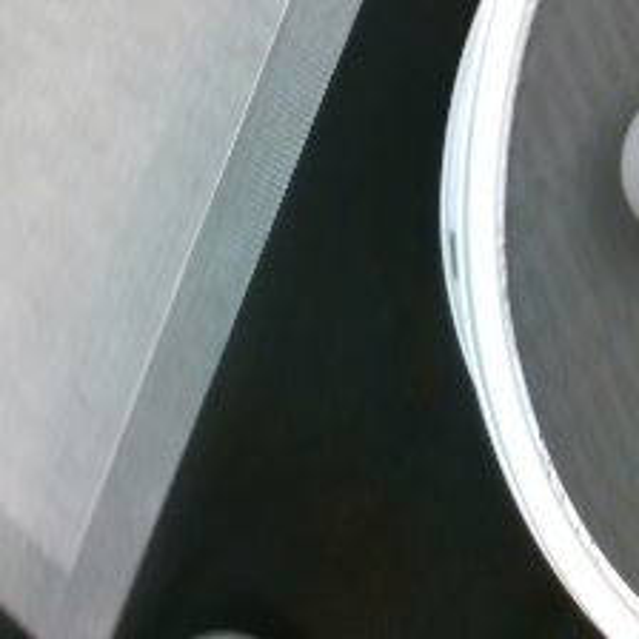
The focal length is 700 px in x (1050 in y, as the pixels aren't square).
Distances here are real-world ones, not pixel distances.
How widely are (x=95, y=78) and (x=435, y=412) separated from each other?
277 millimetres

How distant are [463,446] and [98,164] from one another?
0.924 ft

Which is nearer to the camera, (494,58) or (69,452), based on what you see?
(494,58)

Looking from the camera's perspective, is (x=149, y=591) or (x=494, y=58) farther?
(x=149, y=591)

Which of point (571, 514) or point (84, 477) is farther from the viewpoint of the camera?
point (84, 477)

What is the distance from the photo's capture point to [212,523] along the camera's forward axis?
1.623 feet

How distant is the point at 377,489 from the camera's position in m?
0.482

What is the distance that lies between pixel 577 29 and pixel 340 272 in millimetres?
219

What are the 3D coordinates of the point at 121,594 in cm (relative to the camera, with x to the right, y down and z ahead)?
(-14.9, 13.1, 50.4)

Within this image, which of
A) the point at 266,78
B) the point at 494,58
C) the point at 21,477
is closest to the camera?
the point at 494,58

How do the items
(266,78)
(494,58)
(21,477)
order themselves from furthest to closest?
1. (21,477)
2. (266,78)
3. (494,58)

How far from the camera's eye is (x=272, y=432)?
0.487 metres

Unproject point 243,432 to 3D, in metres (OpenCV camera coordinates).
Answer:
(-0.060, 0.052, 0.488)

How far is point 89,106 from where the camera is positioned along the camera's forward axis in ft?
1.591

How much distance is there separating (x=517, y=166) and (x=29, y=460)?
37.9 cm

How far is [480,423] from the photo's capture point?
47.2 centimetres

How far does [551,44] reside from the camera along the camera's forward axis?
0.285 m

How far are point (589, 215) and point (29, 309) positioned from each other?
15.00 inches

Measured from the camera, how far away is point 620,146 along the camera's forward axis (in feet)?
0.941

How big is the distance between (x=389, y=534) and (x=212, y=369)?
0.145 m

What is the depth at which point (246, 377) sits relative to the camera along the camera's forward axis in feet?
1.594

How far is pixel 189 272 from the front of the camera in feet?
1.593

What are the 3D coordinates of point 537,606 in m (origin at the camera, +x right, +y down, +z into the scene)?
(0.140, 0.128, 0.476)
